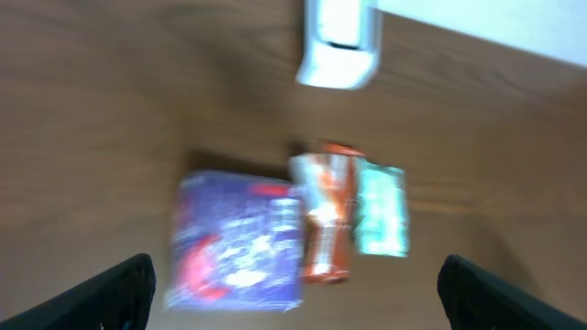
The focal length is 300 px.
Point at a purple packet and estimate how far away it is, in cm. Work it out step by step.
Location: (237, 236)
Edge pixels: (173, 239), (300, 241)
Span in pixels = √((300 − 173)² + (241 − 239)²) = 127 px
Actual span ≈ 12.4 cm
Distance from the camera = focal length × actual span / span in pixels = 300 × 12.4 / 127 = 29.3 cm
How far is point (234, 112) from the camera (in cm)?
37.2
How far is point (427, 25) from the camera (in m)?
0.540
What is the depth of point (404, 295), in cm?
39.9
